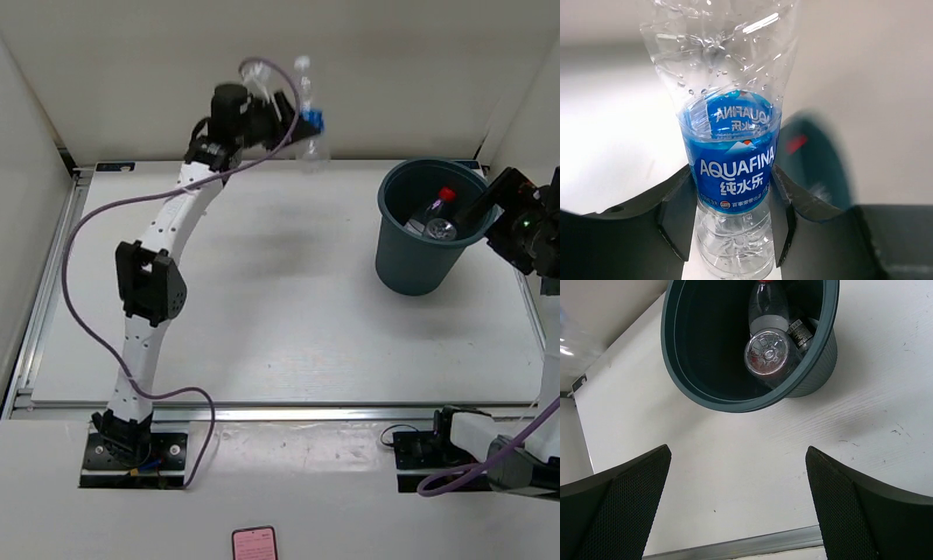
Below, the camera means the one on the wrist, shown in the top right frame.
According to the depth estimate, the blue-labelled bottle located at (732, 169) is 103 millimeters from the camera.
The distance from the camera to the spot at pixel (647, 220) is 67 millimeters.
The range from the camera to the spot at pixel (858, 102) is 596 millimeters.
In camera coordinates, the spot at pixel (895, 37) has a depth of 510 millimeters.
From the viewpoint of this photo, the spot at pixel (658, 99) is 498 millimeters away.
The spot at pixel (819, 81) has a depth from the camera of 631 millimeters.
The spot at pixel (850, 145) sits 630 millimeters from the camera.
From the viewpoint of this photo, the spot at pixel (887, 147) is 578 millimeters away.
